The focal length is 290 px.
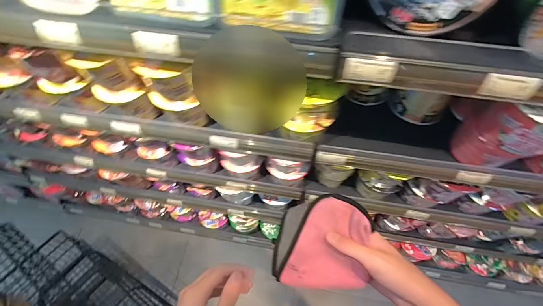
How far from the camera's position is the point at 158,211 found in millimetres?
1343

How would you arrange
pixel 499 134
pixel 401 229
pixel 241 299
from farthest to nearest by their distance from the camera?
pixel 241 299 > pixel 401 229 > pixel 499 134

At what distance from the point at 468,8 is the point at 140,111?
0.65 metres

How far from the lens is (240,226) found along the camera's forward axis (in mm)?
1287

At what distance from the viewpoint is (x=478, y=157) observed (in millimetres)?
604

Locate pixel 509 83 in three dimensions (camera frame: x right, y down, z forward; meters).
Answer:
(0.327, -0.095, 0.393)

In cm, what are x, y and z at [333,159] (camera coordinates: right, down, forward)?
(14.4, 1.5, 66.7)

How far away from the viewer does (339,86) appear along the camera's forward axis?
0.53 meters

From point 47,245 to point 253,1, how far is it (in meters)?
1.27

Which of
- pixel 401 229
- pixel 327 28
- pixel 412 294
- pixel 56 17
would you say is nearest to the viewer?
pixel 412 294

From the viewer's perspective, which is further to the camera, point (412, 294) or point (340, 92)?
point (340, 92)

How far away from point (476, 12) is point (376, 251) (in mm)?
331

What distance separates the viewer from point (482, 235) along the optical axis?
97.1 centimetres

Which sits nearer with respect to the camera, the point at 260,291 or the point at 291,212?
the point at 291,212

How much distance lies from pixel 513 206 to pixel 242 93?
823 mm

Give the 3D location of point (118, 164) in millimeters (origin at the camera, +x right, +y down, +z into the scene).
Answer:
(-526, 40, 985)

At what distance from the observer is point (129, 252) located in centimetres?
148.6

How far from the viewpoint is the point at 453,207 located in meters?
0.87

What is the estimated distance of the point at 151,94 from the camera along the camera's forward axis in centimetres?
60.7

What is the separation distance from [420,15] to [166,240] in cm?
150.3

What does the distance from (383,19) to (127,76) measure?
497mm

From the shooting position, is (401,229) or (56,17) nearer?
(56,17)

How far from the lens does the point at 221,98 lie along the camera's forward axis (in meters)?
0.56
